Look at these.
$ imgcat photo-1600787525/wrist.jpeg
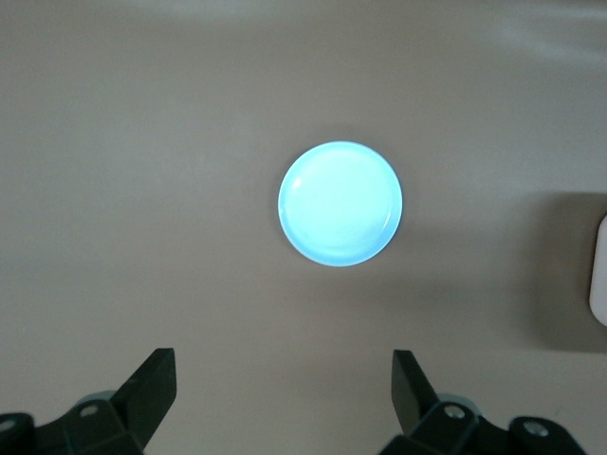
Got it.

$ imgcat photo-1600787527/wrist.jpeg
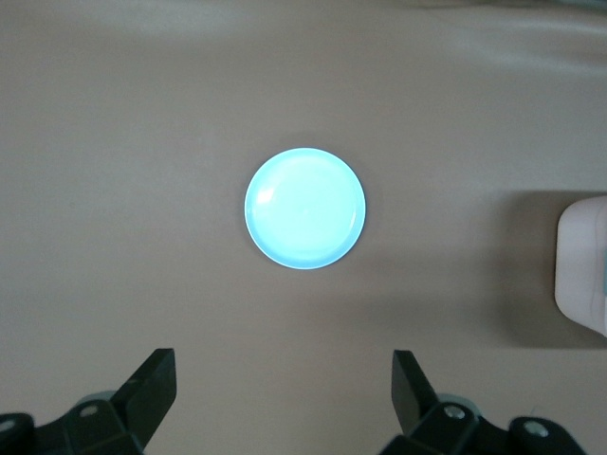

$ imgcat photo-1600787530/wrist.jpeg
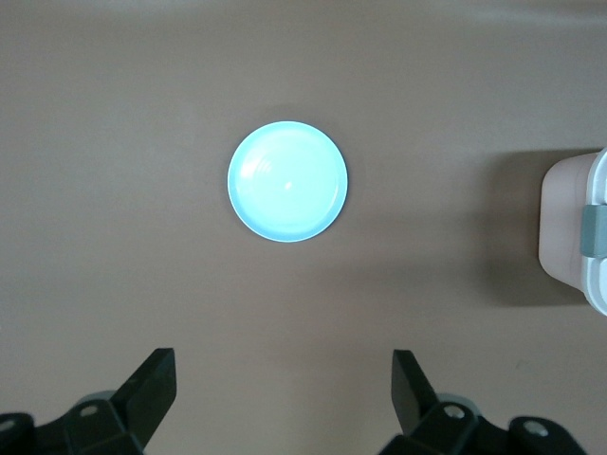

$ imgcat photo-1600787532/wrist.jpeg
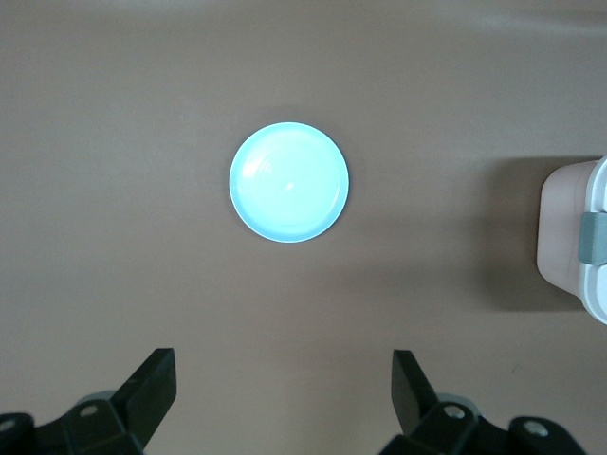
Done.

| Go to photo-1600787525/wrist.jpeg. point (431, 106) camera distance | 21.9 inches |
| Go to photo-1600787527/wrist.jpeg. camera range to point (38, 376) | 23.0 inches |
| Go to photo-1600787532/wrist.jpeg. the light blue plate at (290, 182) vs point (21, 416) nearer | Point (21, 416) |
